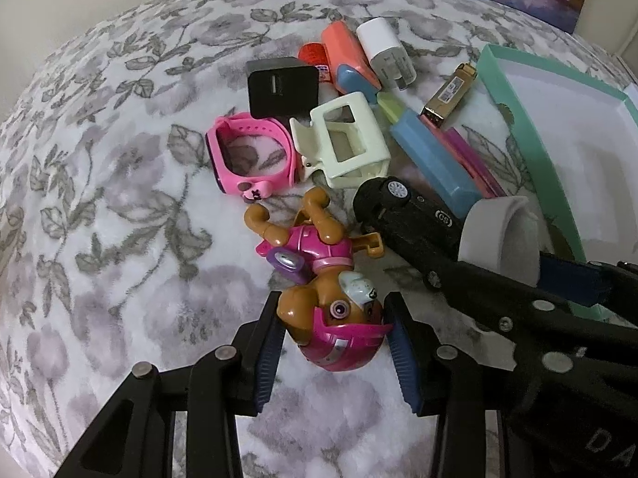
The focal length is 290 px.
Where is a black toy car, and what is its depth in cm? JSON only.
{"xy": [420, 229], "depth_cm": 12.9}
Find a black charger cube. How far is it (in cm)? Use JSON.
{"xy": [283, 84], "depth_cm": 15.2}
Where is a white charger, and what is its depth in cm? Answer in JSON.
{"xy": [386, 55], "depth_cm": 16.6}
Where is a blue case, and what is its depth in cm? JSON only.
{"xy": [445, 174], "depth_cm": 13.3}
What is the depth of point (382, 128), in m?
0.17
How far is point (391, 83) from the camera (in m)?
0.19
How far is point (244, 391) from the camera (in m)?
0.07
